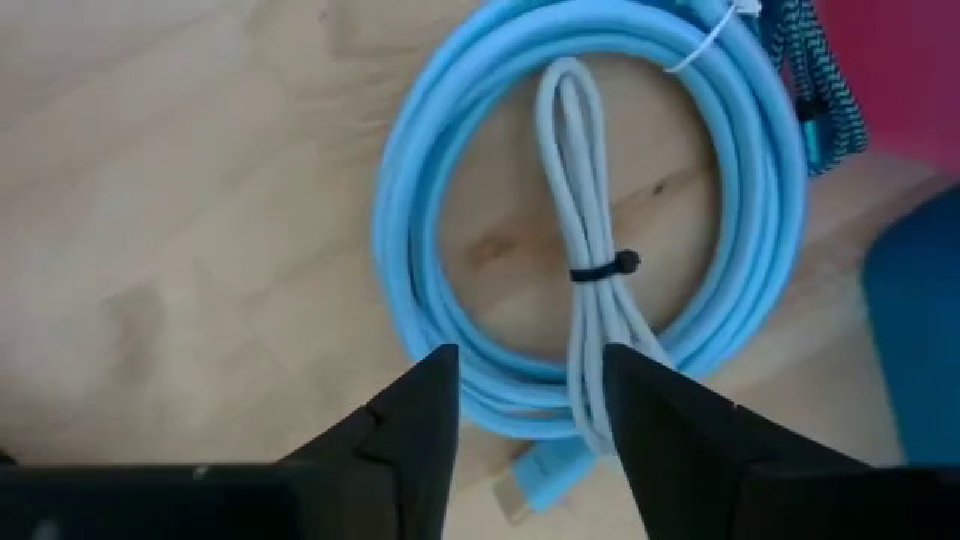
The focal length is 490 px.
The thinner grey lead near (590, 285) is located 1.4 inches from the end effector's fingertips.
